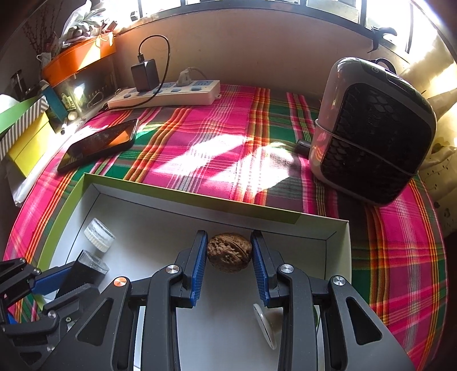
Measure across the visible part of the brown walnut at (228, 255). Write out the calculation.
True size ~ 2.6 cm
Edge pixels: (228, 272), (230, 232)
Apparent size = sqrt((230 - 228)**2 + (272 - 232)**2) = 40 px
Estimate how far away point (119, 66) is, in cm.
36.9
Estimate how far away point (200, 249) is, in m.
0.098
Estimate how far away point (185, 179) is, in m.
0.176
